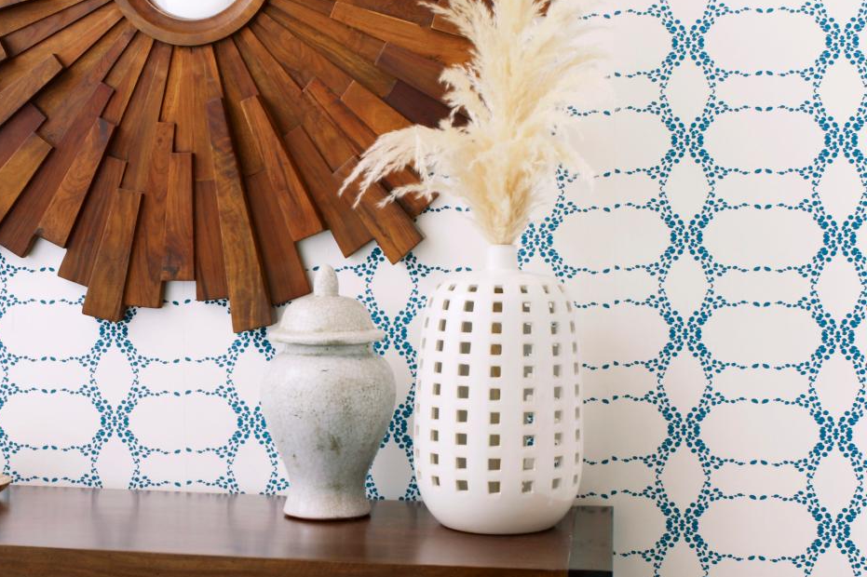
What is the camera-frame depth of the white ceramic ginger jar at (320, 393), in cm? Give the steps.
Edge pixels: (328, 266), (328, 521)
Real size parallel to the image plane ~ 37.8 cm
Size in the image = 521 - 266 = 255 px
Focal length ~ 1360 px
Distance from the camera = focal length * real size / size in the image = 1360 * 37.8 / 255 = 201.6 cm
